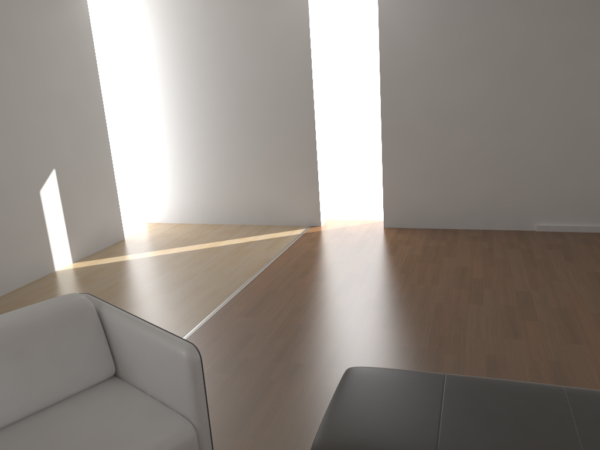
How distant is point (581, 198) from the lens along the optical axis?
4917 mm

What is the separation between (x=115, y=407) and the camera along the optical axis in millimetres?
1987

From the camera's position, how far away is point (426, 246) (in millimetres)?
4849

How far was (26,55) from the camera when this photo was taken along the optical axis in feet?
14.8

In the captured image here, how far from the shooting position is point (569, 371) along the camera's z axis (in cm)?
269

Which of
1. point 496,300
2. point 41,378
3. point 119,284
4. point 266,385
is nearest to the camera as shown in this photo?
point 41,378

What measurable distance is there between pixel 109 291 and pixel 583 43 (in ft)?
15.1

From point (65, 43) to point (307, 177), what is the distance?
2.72 meters

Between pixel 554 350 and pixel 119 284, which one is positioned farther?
pixel 119 284

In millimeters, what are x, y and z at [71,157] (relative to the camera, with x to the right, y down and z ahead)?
(-2223, -652, 5049)

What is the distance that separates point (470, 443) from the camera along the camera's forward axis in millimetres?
1704

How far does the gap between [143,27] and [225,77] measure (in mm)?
1137

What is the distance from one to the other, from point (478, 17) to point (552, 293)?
265 cm

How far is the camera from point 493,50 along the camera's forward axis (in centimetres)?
482

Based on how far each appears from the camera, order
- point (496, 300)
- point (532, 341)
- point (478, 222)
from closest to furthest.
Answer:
point (532, 341) < point (496, 300) < point (478, 222)

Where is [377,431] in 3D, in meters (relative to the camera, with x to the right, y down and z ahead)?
(0.27, 0.71, 1.80)

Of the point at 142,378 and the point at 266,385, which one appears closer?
the point at 142,378

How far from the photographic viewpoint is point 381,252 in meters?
4.77

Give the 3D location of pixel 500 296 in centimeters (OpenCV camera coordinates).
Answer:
(141, 50, 365)

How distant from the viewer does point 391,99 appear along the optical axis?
17.1 feet

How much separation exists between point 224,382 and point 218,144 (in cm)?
364

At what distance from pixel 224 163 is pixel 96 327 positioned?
3.97m

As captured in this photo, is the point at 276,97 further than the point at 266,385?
Yes
